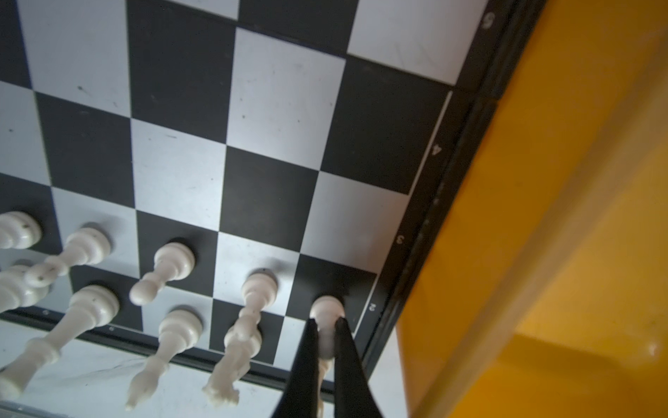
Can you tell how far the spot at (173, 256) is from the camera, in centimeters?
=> 9.8 cm
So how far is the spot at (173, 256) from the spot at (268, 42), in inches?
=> 3.4 in
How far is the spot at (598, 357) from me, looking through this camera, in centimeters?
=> 14.4 cm
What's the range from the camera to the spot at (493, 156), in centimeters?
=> 7.5 cm
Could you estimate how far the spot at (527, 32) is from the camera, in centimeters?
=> 7.0 cm
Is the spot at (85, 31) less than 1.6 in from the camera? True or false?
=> false
